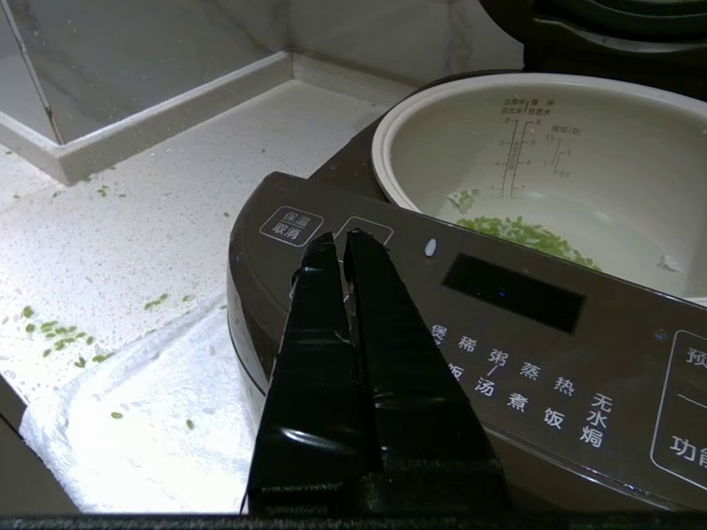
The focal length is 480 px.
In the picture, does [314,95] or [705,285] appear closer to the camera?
[705,285]

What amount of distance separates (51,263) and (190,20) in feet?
1.177

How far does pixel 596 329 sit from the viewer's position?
5.71 inches

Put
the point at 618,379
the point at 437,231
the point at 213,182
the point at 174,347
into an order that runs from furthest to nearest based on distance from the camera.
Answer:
the point at 213,182
the point at 174,347
the point at 437,231
the point at 618,379

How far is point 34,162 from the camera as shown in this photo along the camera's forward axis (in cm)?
55.2

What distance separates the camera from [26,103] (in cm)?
50.6

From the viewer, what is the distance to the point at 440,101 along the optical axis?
338 millimetres

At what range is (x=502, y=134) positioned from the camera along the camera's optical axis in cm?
38.4

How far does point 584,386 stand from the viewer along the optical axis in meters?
0.133

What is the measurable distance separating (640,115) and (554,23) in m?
0.088

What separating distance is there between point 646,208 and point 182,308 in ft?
1.230

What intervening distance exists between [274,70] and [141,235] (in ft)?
1.283

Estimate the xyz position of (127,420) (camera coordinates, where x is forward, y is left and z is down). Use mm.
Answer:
(317, 158, 109)

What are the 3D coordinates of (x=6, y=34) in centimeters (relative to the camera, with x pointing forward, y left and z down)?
(44.4, 34.5, -23.0)

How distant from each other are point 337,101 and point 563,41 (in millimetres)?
407

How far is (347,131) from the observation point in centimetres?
64.9

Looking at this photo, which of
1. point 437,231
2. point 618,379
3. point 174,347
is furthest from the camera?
point 174,347

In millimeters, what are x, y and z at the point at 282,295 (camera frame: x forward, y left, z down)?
(160, 25, 10)

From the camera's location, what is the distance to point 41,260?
0.438 metres

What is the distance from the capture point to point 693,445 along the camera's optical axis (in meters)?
0.122

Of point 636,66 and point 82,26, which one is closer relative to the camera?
point 636,66

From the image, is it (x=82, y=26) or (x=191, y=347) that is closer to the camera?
(x=191, y=347)

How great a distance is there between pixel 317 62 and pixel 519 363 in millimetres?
706
